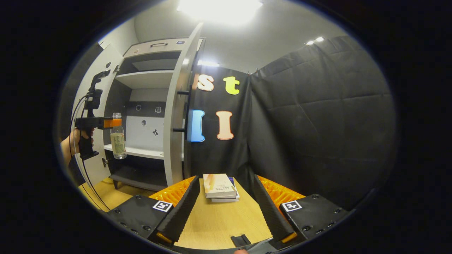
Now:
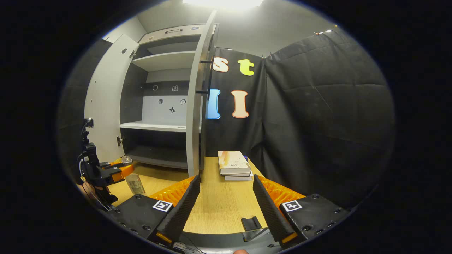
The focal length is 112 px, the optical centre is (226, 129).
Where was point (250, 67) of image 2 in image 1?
[236, 85]
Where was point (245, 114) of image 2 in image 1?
[230, 135]
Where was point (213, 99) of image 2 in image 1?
[197, 121]
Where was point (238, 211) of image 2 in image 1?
[226, 231]
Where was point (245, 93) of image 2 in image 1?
[230, 113]
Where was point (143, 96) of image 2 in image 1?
[127, 116]
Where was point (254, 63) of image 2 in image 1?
[240, 81]
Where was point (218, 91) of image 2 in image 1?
[202, 113]
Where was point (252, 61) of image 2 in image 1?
[238, 78]
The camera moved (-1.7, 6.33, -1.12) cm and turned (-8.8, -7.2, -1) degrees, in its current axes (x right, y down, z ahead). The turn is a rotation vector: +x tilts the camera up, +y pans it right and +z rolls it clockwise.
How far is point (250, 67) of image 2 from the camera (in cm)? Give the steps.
Same point in image 1: (236, 85)
Lens distortion: too large to triangulate
Depth by eye ≈ 102.9 cm
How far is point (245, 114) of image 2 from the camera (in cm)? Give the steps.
Same point in image 1: (230, 135)
Lens distortion: small
Without the rotation = (230, 135) rotated by (8.8, 7.2, 1) degrees = (244, 118)
Disparity in y = 118 − 114 = 4 px, too small to triangulate
Depth by eye ≈ 103.7 cm
